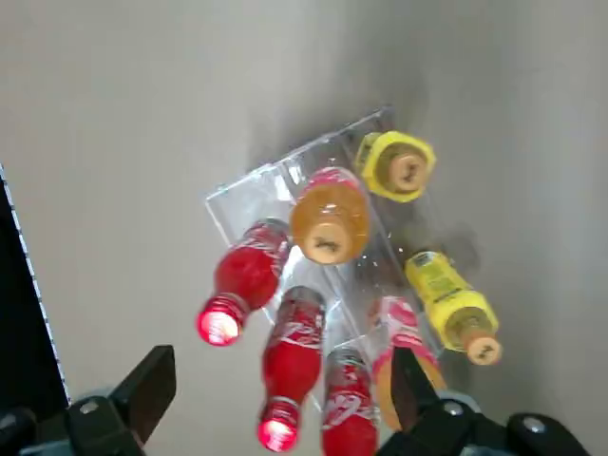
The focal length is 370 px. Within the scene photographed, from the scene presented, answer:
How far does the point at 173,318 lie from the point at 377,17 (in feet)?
1.77

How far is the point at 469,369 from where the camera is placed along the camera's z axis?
58.6cm

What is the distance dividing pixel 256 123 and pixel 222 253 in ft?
0.66

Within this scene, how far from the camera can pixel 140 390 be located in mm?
112

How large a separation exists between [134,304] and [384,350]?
43.3 centimetres

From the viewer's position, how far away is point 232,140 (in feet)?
1.72

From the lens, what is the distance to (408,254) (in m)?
0.55

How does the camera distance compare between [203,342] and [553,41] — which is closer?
[553,41]

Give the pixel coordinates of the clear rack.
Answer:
(224, 197)

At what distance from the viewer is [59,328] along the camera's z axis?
63.4cm

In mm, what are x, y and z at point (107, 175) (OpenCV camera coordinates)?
(-300, -88, 555)

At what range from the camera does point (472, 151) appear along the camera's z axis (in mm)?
502

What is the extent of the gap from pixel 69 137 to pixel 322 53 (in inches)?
15.38

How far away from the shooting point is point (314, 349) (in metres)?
0.31

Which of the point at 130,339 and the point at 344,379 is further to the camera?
the point at 130,339

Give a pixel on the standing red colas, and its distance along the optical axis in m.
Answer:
[293,352], 0.293 m

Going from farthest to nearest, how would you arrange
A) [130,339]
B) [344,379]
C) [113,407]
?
[130,339] > [344,379] > [113,407]

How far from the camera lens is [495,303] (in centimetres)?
55.4

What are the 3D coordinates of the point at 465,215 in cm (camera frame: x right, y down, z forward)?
(22.9, -2.6, 52.4)
